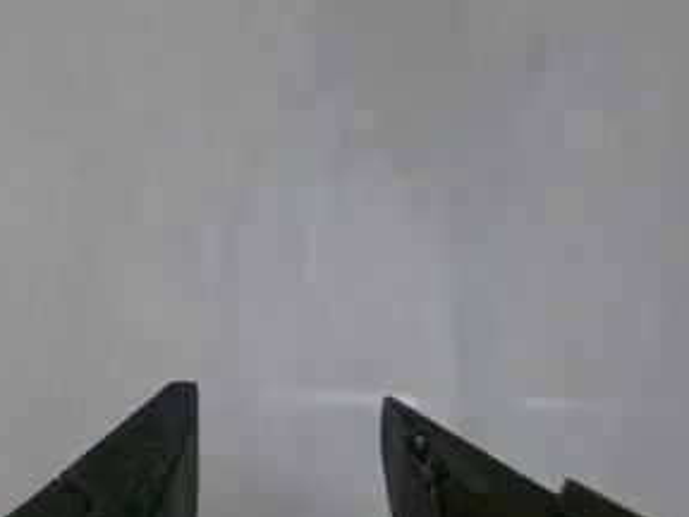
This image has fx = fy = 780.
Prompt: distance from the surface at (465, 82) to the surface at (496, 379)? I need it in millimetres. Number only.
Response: 86

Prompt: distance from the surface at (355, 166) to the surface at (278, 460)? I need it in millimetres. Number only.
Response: 81

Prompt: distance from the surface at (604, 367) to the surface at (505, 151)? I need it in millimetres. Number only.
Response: 62

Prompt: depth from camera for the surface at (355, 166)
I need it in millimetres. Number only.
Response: 214

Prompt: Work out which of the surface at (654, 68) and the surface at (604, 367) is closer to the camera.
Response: surface at (604, 367)

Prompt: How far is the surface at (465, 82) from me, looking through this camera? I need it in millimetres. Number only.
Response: 229

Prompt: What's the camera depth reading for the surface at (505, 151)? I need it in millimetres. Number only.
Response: 221

